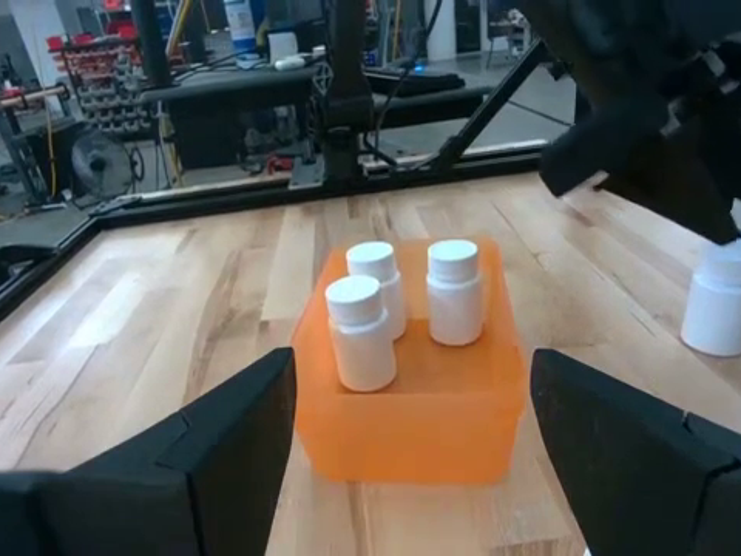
how far is the seemingly unlabelled pill bottle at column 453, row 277 from the camera along each axis (x right, y down, z forward)? give three numbers in cm. 5.9, -0.4, 35.8
